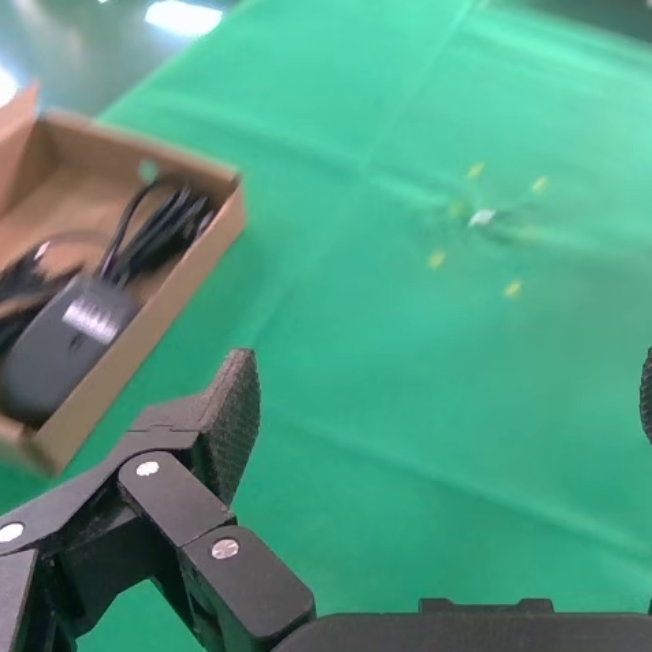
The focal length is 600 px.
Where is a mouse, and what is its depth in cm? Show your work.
Position in the image: (59, 345)
Endpoints: (6, 409), (113, 285)
Apparent size = sqrt((113 - 6)**2 + (409 - 285)**2) = 164 px
True size ~ 9.5 cm
Depth = focal length * true size / apparent size = 600 * 9.5 / 164 = 34.8 cm
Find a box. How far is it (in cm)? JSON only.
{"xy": [133, 349], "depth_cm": 38.6}
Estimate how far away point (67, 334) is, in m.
0.357
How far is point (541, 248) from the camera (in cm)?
50.5
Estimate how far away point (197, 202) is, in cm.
46.3
